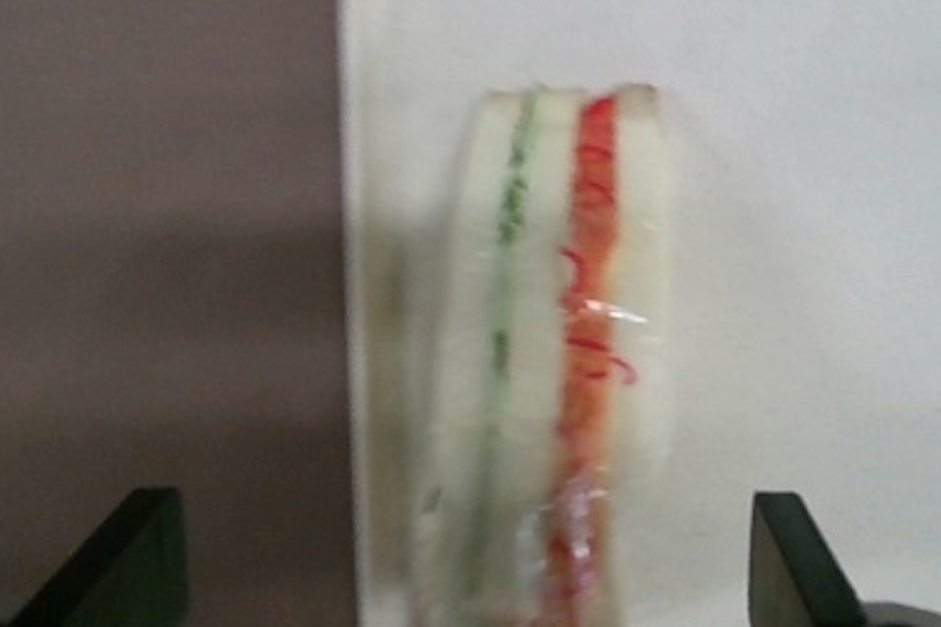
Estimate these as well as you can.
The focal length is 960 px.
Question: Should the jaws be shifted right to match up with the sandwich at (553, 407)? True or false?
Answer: true

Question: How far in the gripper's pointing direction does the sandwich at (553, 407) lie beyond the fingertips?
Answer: Close to 1.9 in.

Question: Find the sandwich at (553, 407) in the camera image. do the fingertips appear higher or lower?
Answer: The fingertips are lower in the camera image.

